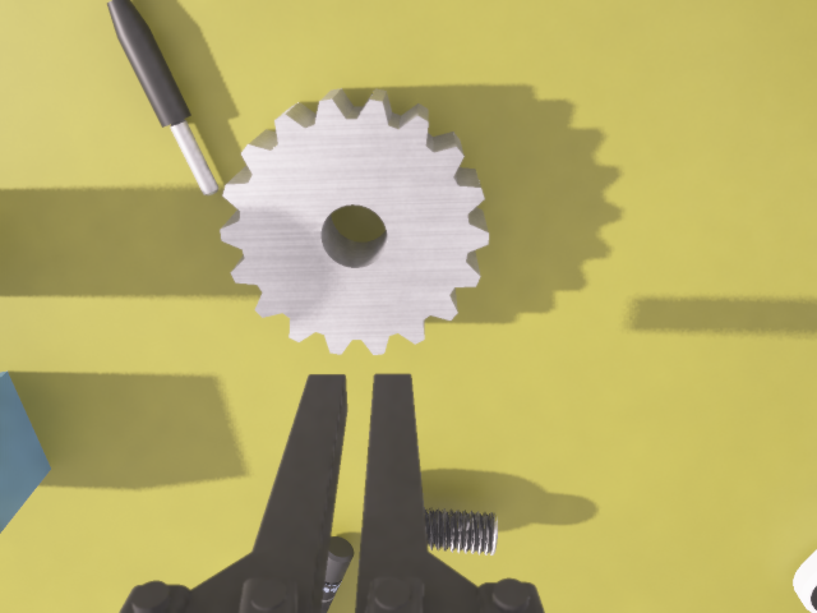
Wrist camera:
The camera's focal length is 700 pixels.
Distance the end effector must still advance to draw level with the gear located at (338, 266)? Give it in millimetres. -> 23 mm
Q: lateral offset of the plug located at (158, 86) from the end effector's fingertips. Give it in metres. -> left by 0.045 m
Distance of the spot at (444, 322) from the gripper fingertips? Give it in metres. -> 0.045 m
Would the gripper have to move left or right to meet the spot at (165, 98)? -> left
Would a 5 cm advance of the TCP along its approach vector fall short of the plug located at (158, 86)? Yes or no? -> no
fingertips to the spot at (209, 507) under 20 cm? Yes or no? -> yes
